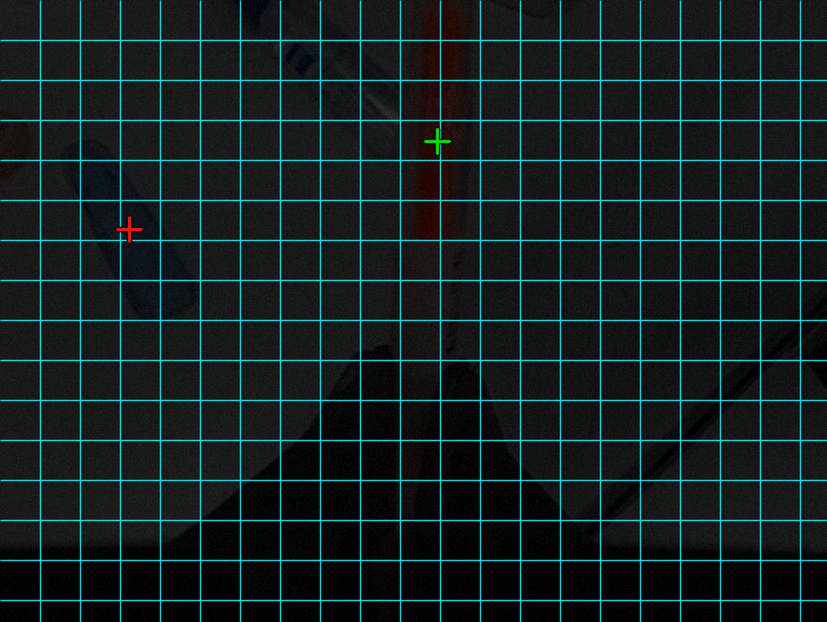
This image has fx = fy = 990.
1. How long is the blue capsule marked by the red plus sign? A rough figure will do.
Probably 9 centimeters.
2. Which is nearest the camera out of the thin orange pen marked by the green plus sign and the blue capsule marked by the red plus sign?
That's the thin orange pen.
